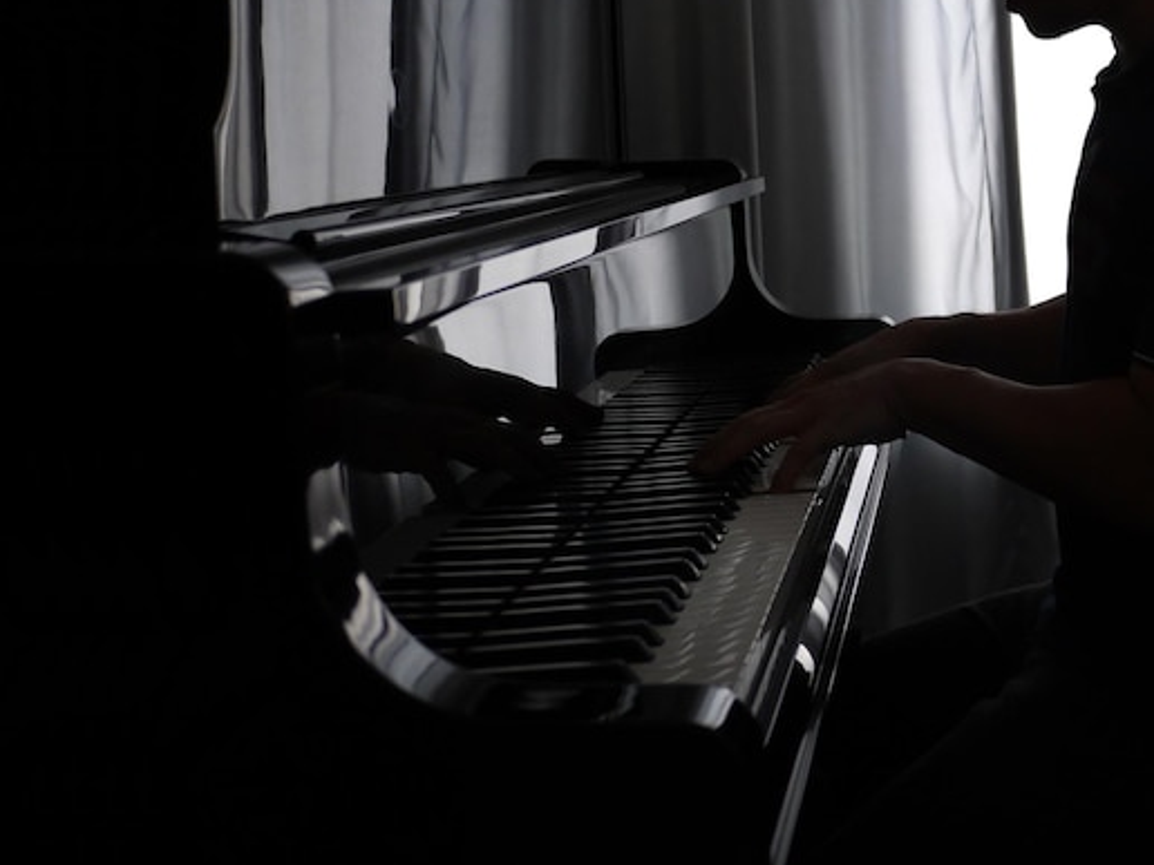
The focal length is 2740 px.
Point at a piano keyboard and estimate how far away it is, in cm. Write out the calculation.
Pixel: (613, 550)
Edges: (421, 640), (806, 492)
Size in the image = √((806 − 421)² + (640 − 492)²) = 412 px
True size ≈ 34.9 cm
Distance = focal length × true size ÷ size in the image = 2740 × 34.9 ÷ 412 = 232.1 cm
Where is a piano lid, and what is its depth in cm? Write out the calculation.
Pixel: (475, 238)
Edges: (229, 251), (761, 179)
Size in the image = √((761 − 229)² + (251 − 179)²) = 537 px
True size ≈ 44.7 cm
Distance = focal length × true size ÷ size in the image = 2740 × 44.7 ÷ 537 = 228.1 cm
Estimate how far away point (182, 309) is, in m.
1.855
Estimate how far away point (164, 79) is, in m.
1.985
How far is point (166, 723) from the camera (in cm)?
190.6
